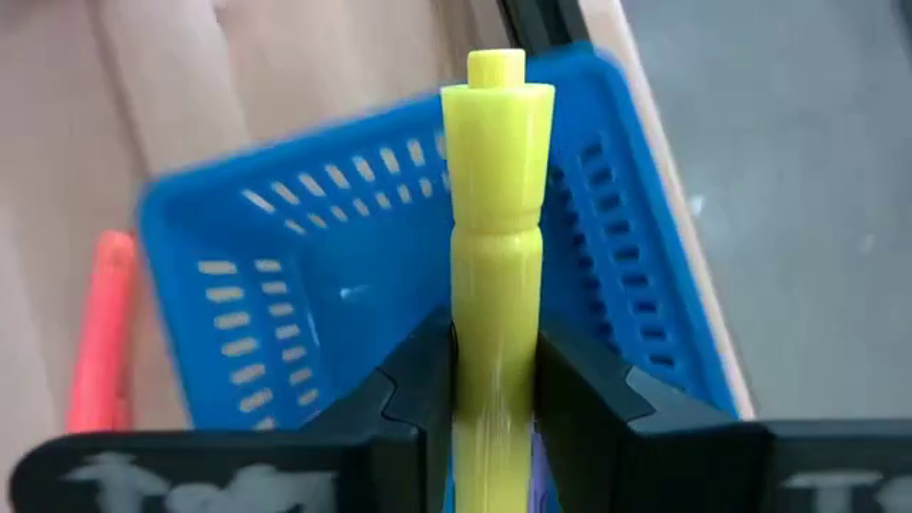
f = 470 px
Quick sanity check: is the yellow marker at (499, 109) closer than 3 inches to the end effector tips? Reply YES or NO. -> YES.
